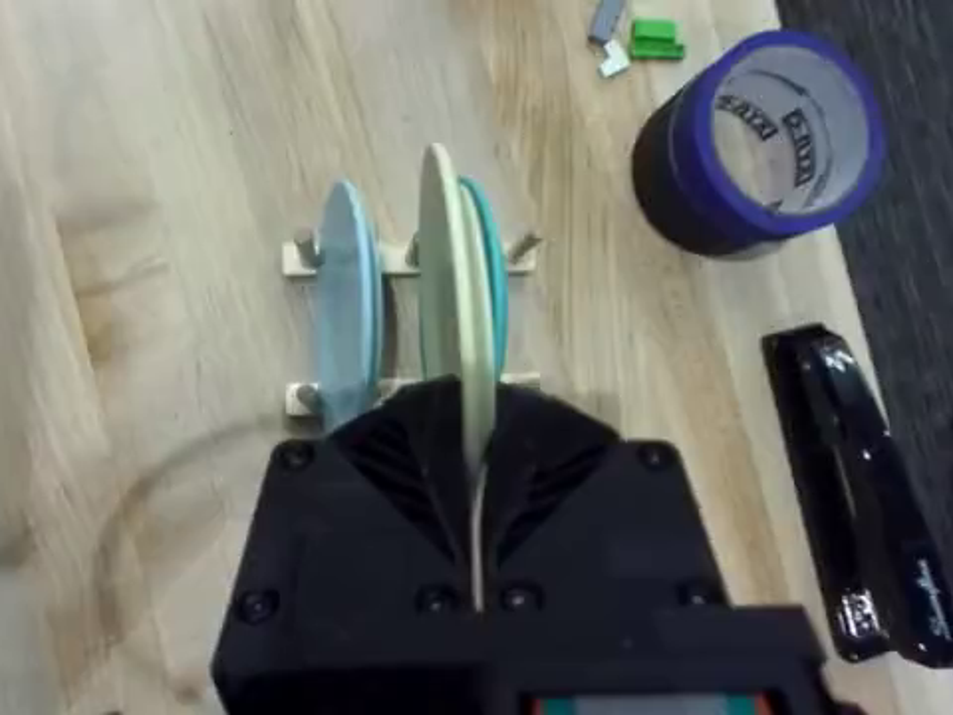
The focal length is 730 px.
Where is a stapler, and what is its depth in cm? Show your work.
Position in the image: (882, 574)
Edge pixels: (815, 326), (902, 656)
Span in pixels = √((902 - 815)² + (656 - 326)²) = 341 px
Physical span ≈ 17.0 cm
Depth = focal length × physical span / span in pixels = 730 × 17.0 / 341 = 36.4 cm
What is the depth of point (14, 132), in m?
0.348
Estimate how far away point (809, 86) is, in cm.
36.1
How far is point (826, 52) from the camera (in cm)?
34.2
